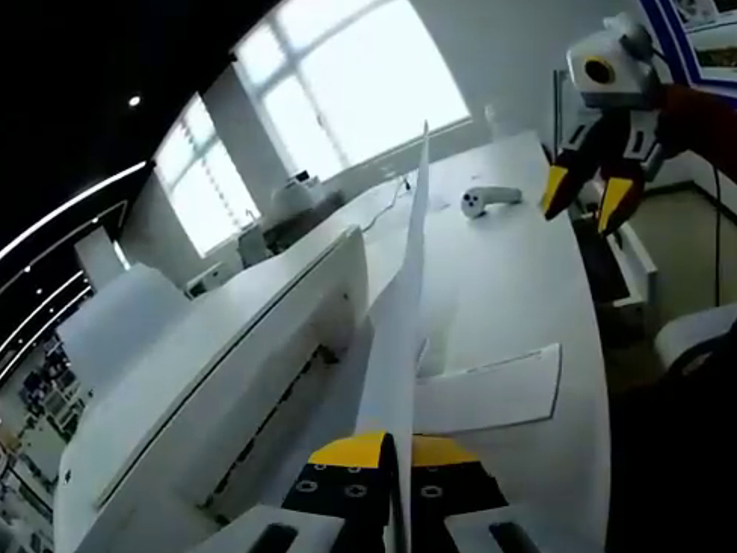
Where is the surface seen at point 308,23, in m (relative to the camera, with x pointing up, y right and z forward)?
(2.148, -0.537, 2.047)

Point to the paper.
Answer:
[400, 298]

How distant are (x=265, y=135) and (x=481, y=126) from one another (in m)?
1.99

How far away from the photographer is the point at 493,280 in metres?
0.40

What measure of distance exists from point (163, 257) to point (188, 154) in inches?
93.01

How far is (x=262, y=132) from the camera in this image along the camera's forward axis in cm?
278.0

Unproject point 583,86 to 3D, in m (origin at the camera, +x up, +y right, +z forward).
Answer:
(0.173, 0.190, 0.200)

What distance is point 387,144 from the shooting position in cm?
241.7

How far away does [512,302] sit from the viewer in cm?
33.5

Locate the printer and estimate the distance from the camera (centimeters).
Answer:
(221, 373), 18.8 centimeters

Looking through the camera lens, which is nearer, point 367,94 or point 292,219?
point 367,94

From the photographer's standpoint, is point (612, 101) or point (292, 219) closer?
point (612, 101)

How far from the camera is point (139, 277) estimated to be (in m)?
0.44

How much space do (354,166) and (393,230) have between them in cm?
195.1

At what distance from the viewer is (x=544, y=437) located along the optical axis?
0.18 meters

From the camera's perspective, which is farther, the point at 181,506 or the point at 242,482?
the point at 242,482

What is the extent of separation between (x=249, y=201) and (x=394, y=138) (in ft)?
6.11

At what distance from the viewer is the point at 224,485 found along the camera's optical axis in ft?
0.80

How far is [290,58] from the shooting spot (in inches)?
89.98
